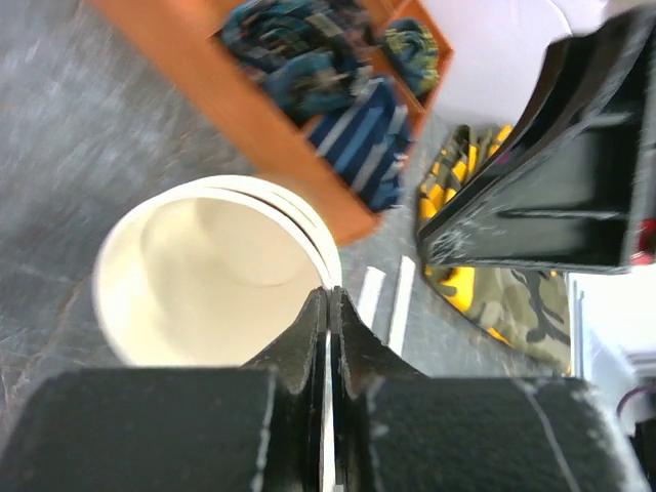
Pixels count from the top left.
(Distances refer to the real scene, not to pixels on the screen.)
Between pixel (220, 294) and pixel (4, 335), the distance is 10 centimetres.
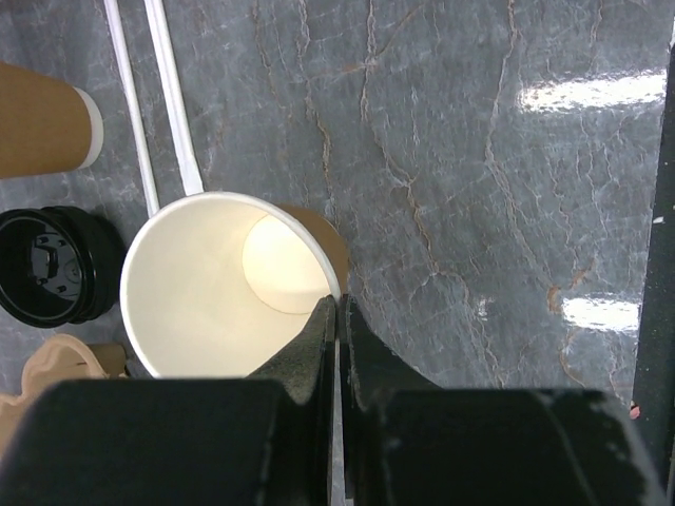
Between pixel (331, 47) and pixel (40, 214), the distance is 23 centimetres.
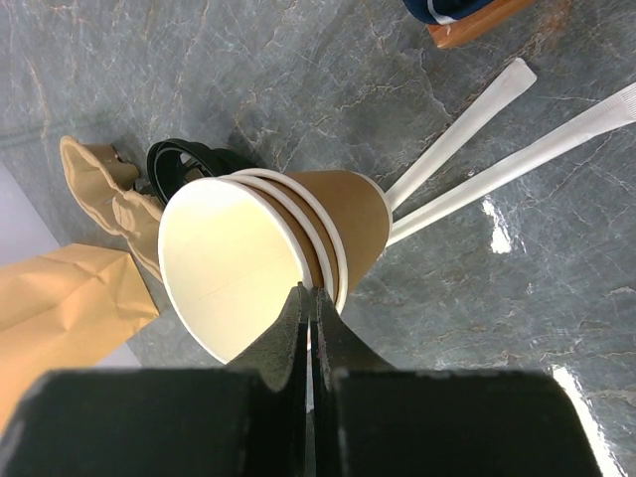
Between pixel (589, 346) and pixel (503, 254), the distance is 7 centimetres.
